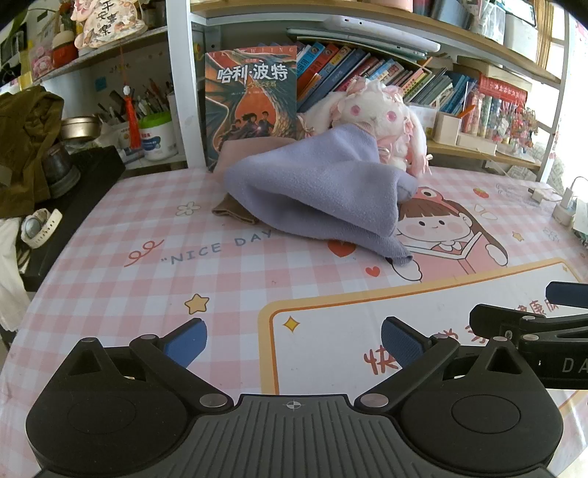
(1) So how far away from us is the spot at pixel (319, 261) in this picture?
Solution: 30.6 cm
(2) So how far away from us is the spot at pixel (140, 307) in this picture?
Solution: 25.1 cm
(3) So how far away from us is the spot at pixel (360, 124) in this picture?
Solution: 39.6 cm
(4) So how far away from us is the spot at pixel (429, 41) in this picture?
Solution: 34.1 cm
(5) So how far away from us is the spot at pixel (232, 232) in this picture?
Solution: 34.5 cm
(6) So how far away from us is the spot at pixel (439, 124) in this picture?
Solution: 51.8 cm
